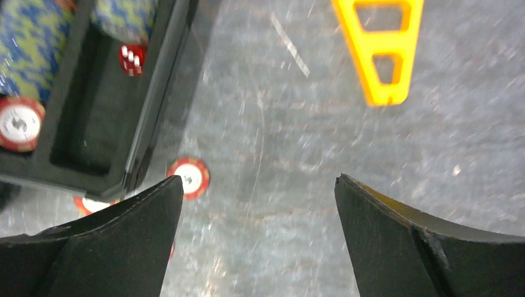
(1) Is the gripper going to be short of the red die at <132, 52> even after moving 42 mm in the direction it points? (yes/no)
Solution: yes
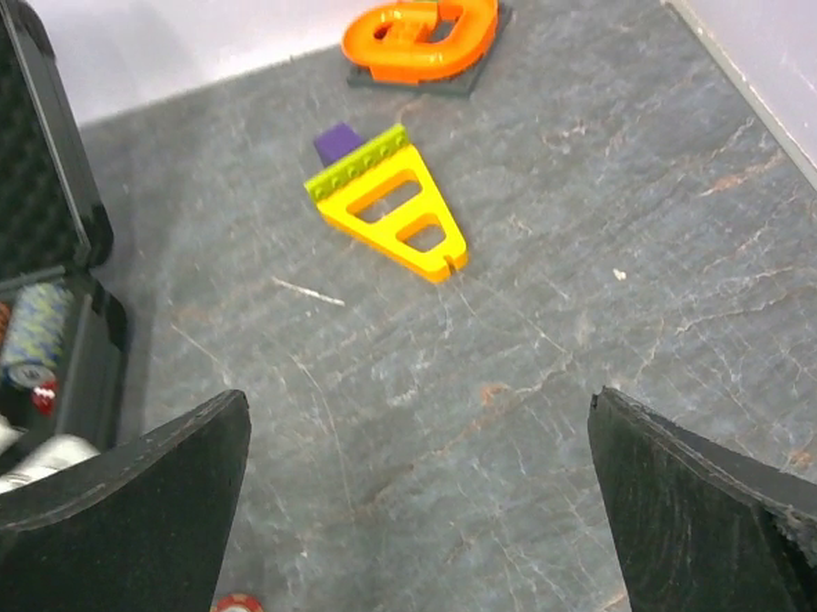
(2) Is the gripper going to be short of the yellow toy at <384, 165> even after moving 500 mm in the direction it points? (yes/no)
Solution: no
